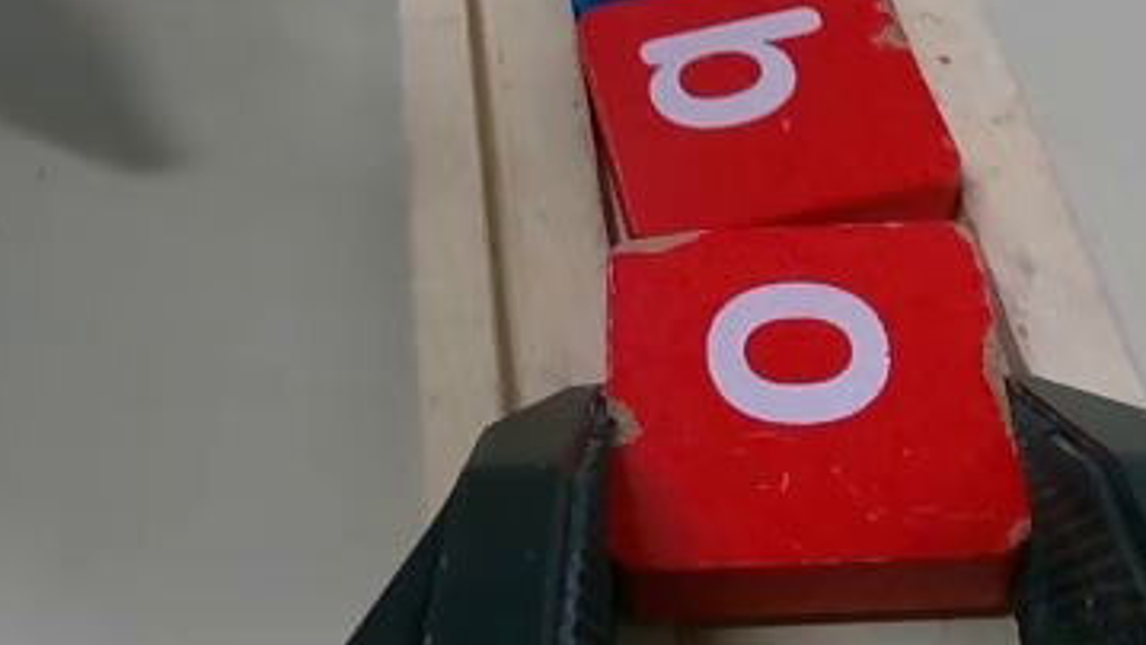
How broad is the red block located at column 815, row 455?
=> I'd put it at 2.9 cm.
